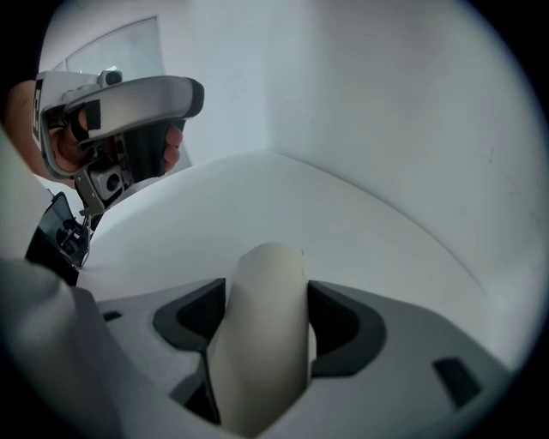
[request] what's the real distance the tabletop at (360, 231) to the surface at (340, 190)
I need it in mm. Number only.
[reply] 88
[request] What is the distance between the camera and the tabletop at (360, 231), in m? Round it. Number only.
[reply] 0.14
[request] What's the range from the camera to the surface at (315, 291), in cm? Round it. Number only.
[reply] 7
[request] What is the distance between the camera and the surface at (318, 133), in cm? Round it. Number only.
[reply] 22
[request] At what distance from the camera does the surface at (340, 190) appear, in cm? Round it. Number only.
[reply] 20
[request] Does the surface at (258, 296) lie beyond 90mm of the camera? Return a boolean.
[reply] False
